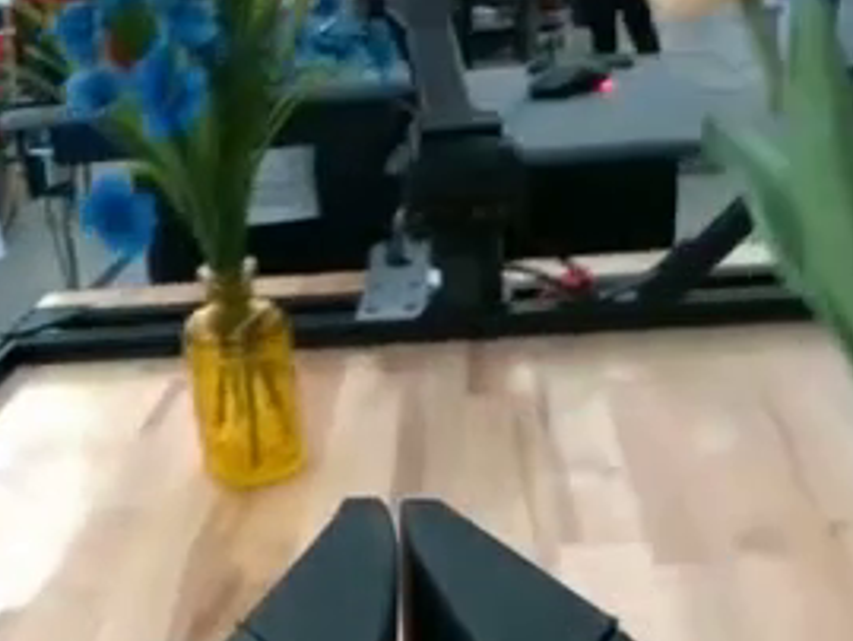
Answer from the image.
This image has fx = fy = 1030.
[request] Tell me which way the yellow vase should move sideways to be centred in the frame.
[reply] right
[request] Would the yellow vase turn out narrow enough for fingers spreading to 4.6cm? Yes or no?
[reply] no
